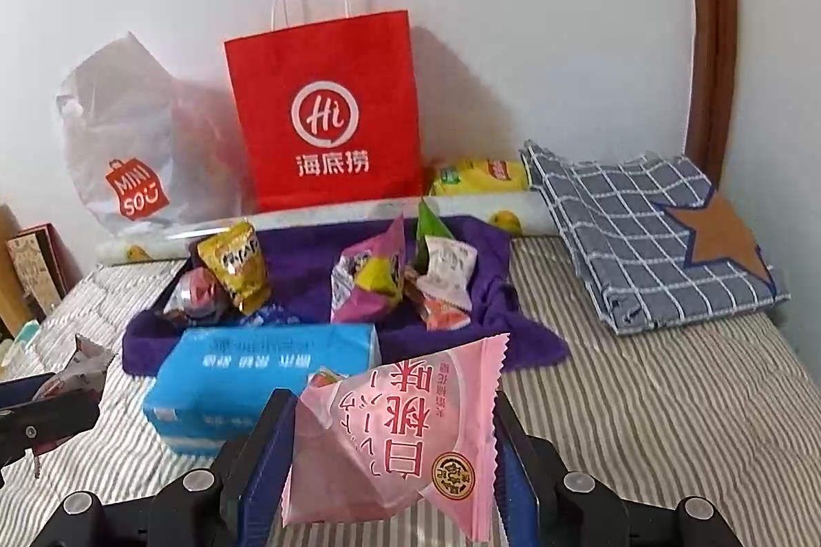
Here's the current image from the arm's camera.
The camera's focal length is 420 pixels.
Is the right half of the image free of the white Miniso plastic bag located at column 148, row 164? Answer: Yes.
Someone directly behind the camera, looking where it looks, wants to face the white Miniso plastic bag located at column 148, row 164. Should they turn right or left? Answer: Left.
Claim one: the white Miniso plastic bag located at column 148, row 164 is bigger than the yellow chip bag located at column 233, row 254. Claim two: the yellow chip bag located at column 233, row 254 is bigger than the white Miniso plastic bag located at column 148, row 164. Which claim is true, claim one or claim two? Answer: Claim one.
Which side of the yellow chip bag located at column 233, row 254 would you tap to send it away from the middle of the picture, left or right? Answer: Right.
